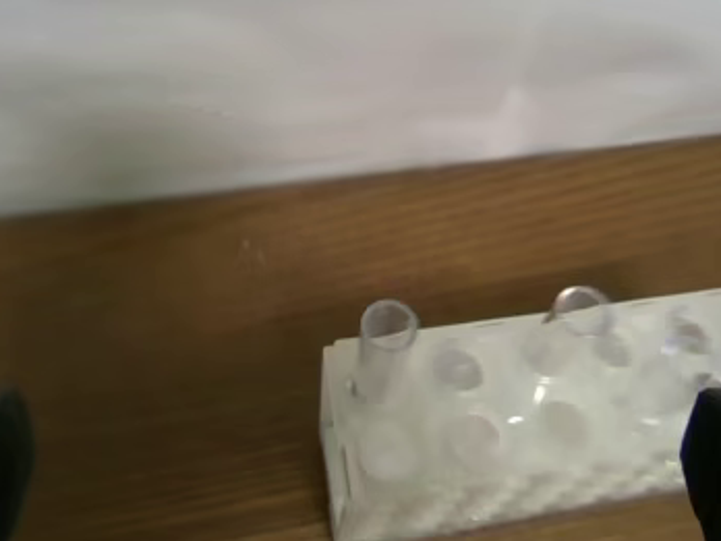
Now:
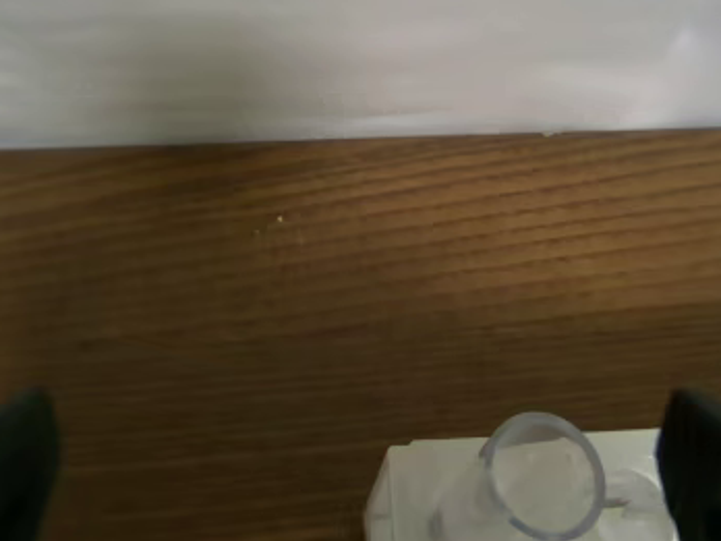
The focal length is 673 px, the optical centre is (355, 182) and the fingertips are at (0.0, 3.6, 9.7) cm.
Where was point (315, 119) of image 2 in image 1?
[264, 170]
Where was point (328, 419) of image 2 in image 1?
[291, 374]
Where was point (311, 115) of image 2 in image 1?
[261, 168]
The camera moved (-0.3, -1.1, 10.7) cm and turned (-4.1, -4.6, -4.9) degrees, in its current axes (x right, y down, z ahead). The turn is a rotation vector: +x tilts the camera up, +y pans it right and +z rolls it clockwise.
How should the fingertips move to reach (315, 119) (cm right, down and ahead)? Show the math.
Same point in image 1: (264, 170)
Lens distortion: small
Without the rotation = (264, 170) rotated by (4.1, 4.6, 4.9) degrees = (322, 117)
Shift in x = 322 - 315 = 7 px, too small to triangulate
Estimated depth ≈ 27.8 cm
Right of the camera = (x - centre x) · depth / focal length = (315 - 355) · 27.8 / 673 = -1.7 cm
Down from the camera = (y - centre y) · depth / focal length = (119 - 182) · 27.8 / 673 = -2.6 cm
Offset = (right, down, depth) - fingertips = (-1.7, -2.6, 27.8) - (0.0, 3.6, 9.7) = (-1.7, -6.2, 18.1) cm
Between the fingers? no
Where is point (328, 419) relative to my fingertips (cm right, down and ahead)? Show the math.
Same point in image 1: (291, 374)
Lens distortion: small
Without the rotation = (291, 374) rotated by (4.1, 4.6, 4.9) degrees = (332, 318)
Shift in y = 318 - 419 = -101 px
Pixels from centre = 318 - 182 = 136 px
Depth = (focal length · move down - pixels from centre · move ahead) / shift = (673 · (-1.1) - 136 · 10.7) / (-101) = (-740.3 - 1455.2) / (-101) = -2195.5 / (-101) = 21.7 cm
Right of the camera = (x - centre x) · depth / focal length = (328 - 355) · 21.7 / 673 = -0.9 cm
Down from the camera = (y - centre y) · depth / focal length = (419 - 182) · 21.7 / 673 = 7.6 cm
Offset = (right, down, depth) - fingertips = (-0.9, 7.6, 21.7) - (0.0, 3.6, 9.7) = (-0.9, 4.0, 12.0) cm
Between the fingers? no
